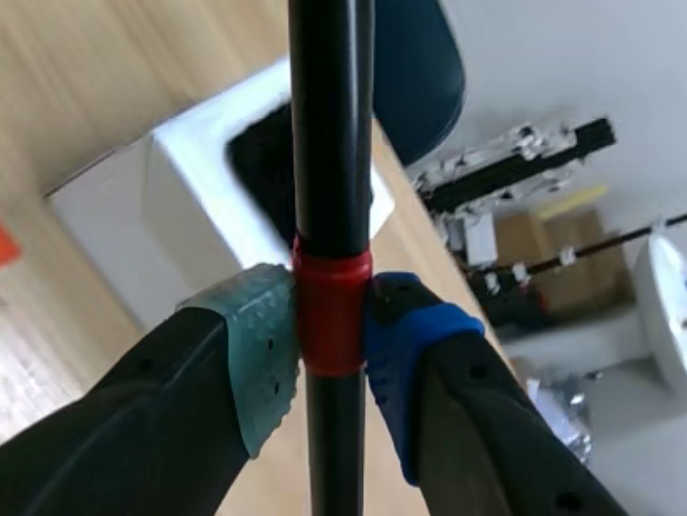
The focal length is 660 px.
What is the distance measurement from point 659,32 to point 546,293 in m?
1.077

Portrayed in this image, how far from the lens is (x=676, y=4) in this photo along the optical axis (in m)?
1.708

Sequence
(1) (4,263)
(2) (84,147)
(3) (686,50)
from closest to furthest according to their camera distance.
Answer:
1. (1) (4,263)
2. (2) (84,147)
3. (3) (686,50)

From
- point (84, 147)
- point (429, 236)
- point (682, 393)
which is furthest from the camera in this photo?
point (682, 393)

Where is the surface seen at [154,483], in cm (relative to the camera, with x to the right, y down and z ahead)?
(-2.3, 2.7, 8.0)

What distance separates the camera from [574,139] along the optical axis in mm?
1800

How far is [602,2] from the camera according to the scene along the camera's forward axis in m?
1.746

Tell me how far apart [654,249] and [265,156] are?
2.131m

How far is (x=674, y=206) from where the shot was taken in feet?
7.469

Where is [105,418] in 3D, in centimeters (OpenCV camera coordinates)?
(-2.6, 1.8, 7.4)

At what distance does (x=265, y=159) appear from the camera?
0.324m

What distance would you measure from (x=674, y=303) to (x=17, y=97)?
2.269 meters

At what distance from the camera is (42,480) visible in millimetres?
64

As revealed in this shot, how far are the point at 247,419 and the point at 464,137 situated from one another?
2.163 metres

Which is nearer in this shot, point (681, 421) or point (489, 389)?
point (489, 389)

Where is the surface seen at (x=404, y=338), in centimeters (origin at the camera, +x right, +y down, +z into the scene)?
(0.9, 1.2, 9.7)

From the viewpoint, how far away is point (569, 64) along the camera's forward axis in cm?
189.9

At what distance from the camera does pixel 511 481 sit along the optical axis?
0.065 m

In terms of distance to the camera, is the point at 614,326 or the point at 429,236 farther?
the point at 614,326

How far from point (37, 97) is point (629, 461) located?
2.525m

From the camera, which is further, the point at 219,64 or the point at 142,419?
the point at 219,64

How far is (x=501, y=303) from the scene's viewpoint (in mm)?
2519
